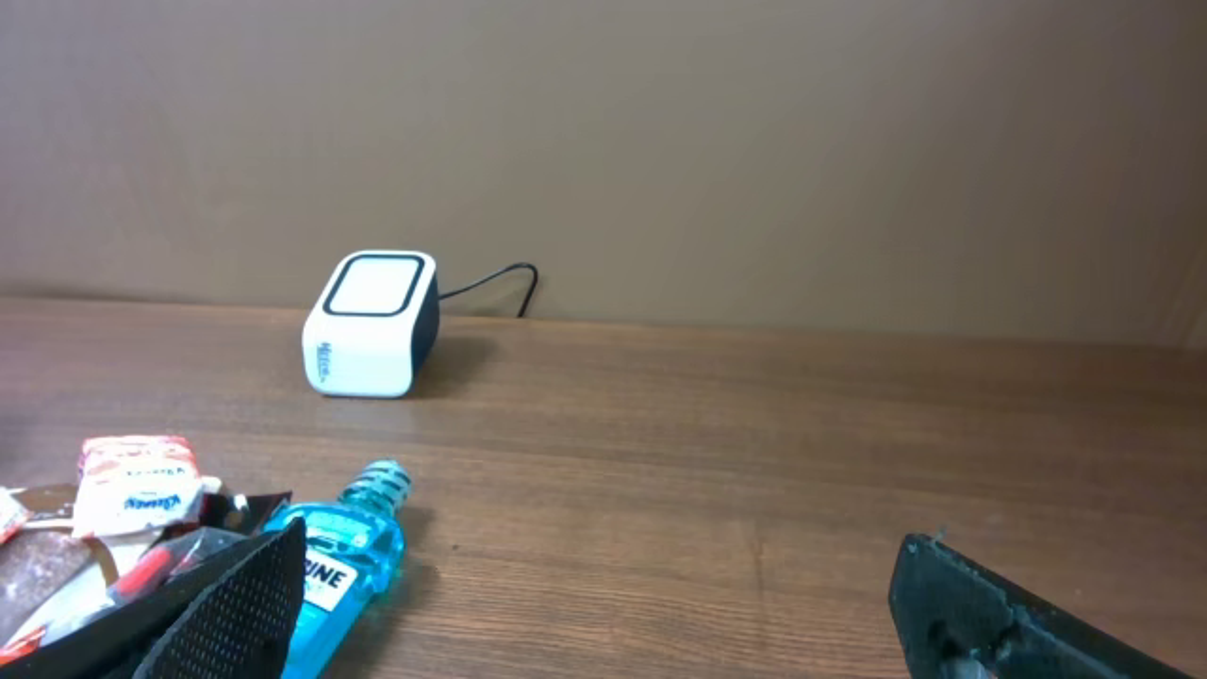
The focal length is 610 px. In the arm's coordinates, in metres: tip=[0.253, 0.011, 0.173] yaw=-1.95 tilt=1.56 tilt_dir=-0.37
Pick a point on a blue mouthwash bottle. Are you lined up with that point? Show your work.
Blue mouthwash bottle: pixel (353, 534)
Where the gripper would land if lowered vertically: below the image
Error right in the image ≈ -0.123 m
Error up in the image ≈ 0.163 m
Image right, in the arm's axes = (cos(yaw), sin(yaw)) = (cos(-1.95), sin(-1.95)) = (-0.370, -0.929)
Image up, in the arm's axes = (-sin(yaw), cos(yaw)) = (0.929, -0.370)
Move = error right × image right + error up × image up = -0.123 × (-0.370, -0.929) + 0.163 × (0.929, -0.370) = (0.197, 0.054) m
Target = tip + move = (0.253, 0.011) + (0.197, 0.054) = (0.450, 0.065) m
Distance to move = √(0.197² + 0.054²) = 0.204 m
Lined up (within 0.02 m)? 0.204 ≥ 0.02, so no
